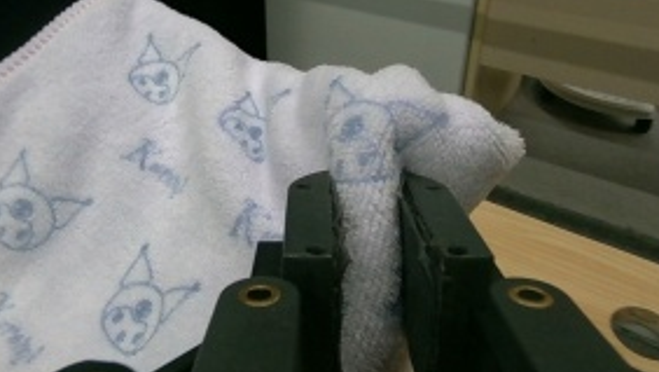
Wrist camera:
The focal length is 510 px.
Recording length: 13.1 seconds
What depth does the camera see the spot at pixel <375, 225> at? 9 cm
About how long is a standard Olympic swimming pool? 50 metres
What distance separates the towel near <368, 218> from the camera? 9 cm
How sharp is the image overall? Rather soft and slightly grainy
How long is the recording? The recording is 13.1 seconds long.
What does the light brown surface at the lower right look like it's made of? Wood or wood-look laminate
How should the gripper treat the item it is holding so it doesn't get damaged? Grip firmly but avoid tugging or snagging it
